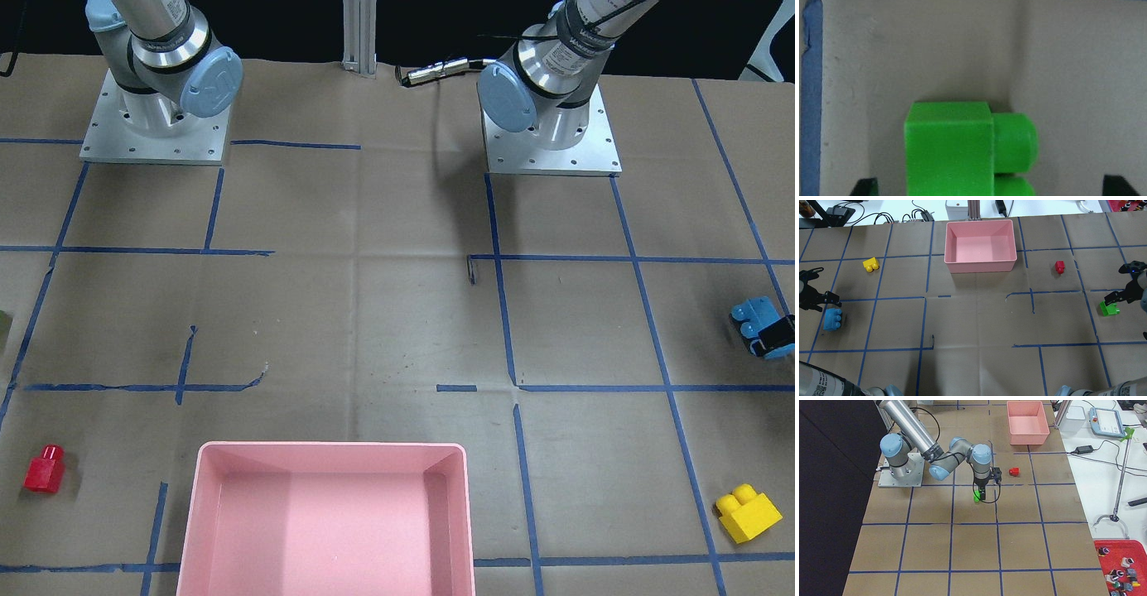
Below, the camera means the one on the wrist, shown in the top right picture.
Tell me how far the end effector's fingertips are from the brick at pixel (952, 175).
I estimate 1.6cm.

